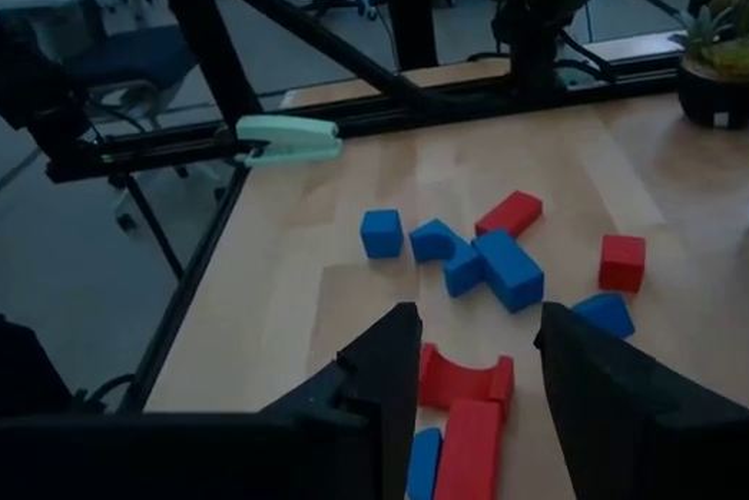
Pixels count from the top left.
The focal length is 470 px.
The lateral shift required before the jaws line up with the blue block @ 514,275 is five centimetres to the right.
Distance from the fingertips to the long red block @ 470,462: sixteen centimetres.
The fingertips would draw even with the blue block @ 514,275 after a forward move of twenty-one centimetres.
